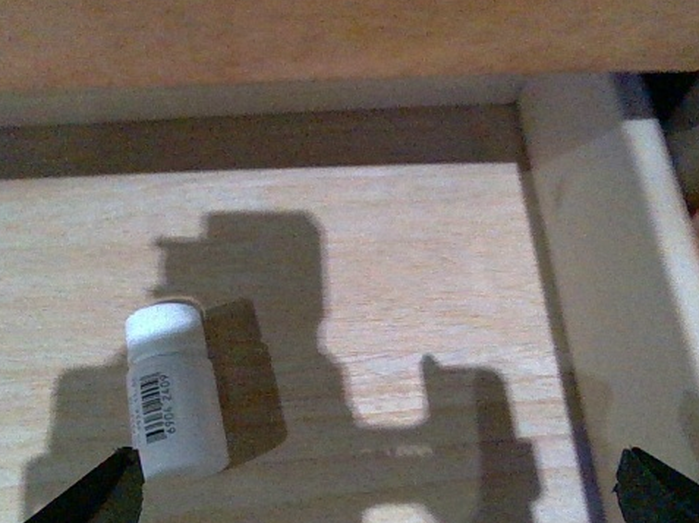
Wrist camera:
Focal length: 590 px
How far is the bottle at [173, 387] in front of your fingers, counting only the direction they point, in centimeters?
8.0 cm

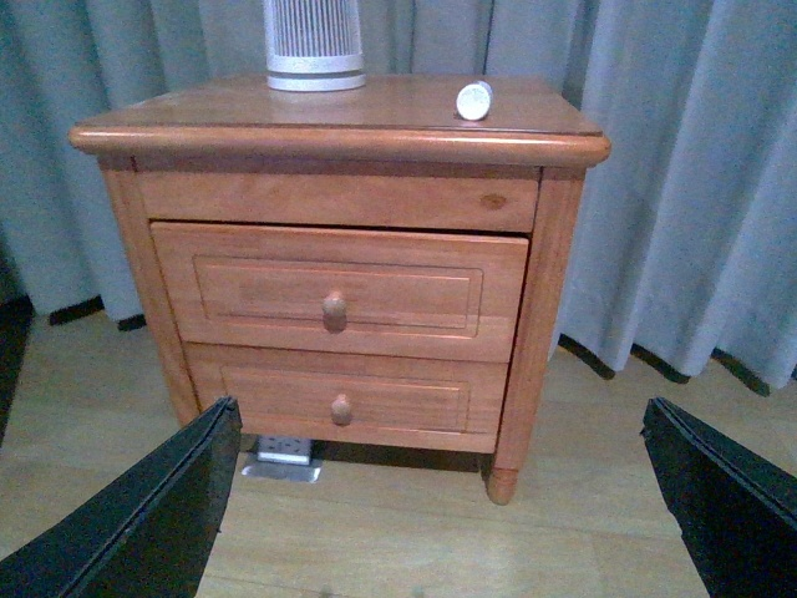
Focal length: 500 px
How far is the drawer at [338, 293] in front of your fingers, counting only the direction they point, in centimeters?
37.1 cm

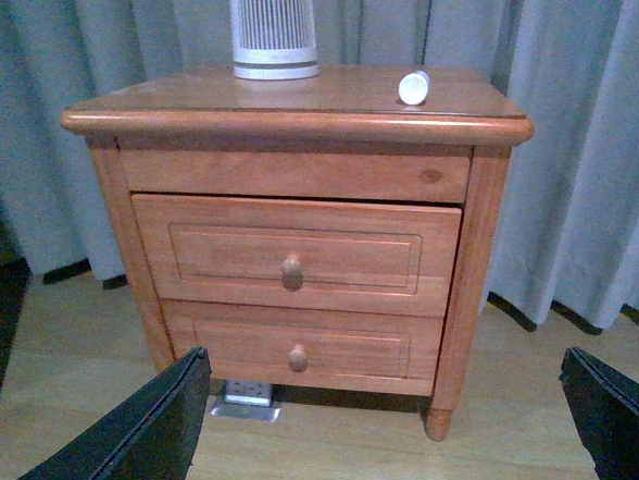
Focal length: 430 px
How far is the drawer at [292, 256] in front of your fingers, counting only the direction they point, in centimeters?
37.0 cm

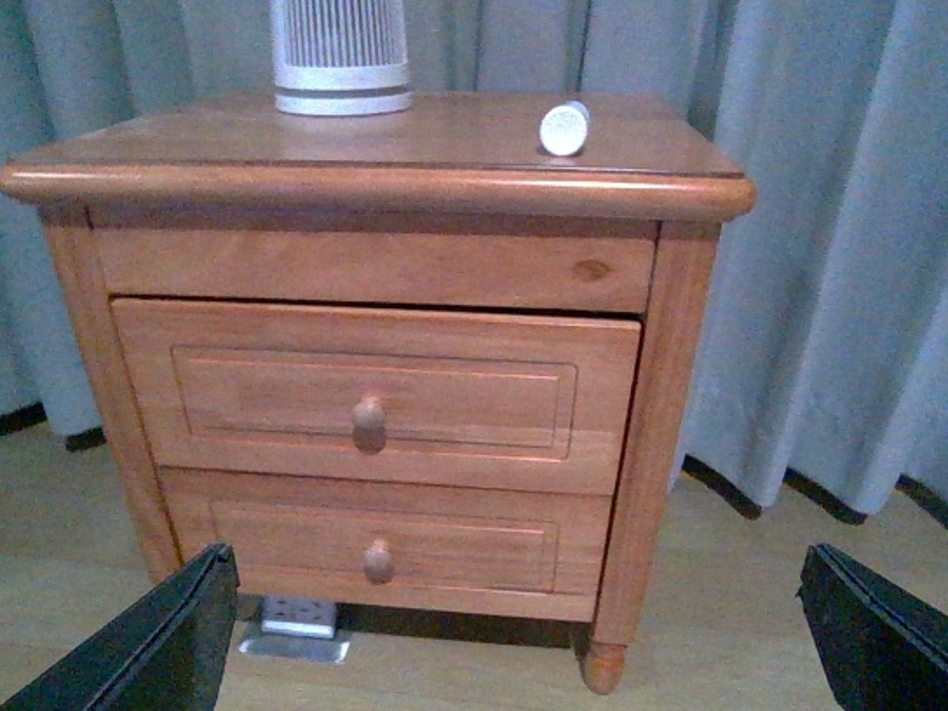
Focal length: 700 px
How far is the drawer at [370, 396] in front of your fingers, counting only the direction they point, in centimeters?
37.1 cm

